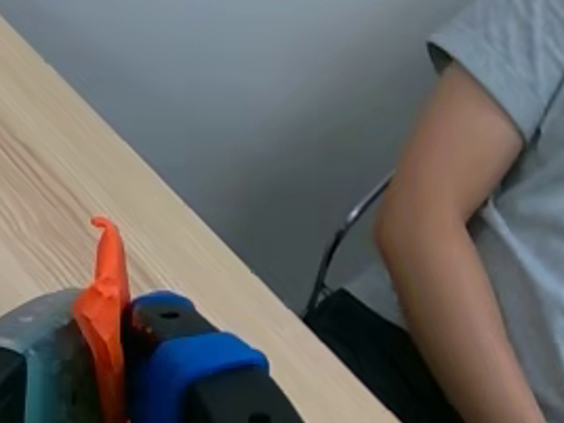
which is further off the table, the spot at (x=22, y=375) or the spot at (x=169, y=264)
spot at (x=22, y=375)
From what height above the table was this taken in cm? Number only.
41.5
